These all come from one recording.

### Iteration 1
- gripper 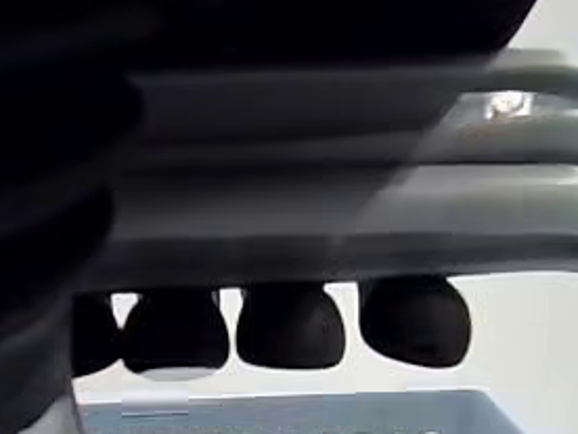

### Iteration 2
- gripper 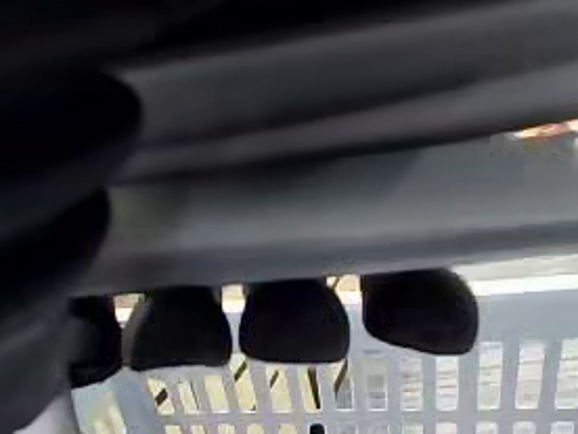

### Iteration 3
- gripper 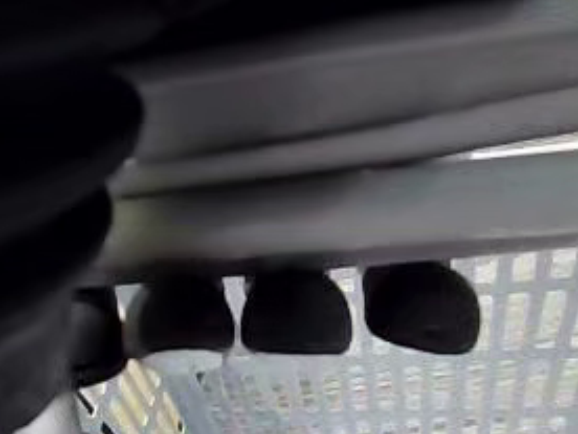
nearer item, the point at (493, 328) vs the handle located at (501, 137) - the handle located at (501, 137)
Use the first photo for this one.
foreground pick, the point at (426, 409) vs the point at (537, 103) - the point at (537, 103)
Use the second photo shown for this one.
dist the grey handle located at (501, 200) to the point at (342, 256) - 18 mm
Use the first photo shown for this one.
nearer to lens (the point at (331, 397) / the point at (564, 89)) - the point at (564, 89)
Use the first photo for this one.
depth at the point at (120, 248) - 72 mm
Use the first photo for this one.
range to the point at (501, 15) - 80 mm
